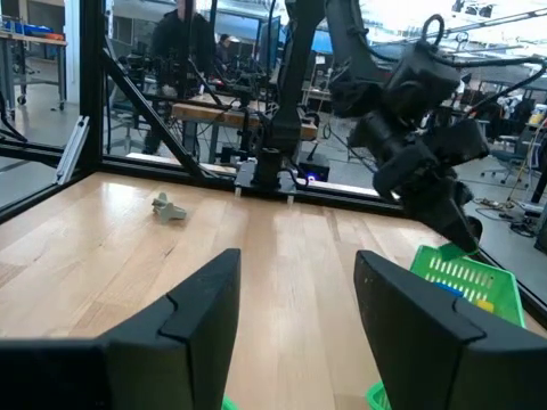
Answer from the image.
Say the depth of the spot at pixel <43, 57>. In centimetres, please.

461.5 centimetres

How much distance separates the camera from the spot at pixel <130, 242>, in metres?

0.493 metres

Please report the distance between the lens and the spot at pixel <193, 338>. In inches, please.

2.4 inches

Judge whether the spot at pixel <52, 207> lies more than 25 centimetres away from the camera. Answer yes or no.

yes

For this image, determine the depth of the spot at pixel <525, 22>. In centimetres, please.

429.3 centimetres

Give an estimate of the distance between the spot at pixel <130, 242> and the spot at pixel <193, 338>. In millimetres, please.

468 millimetres

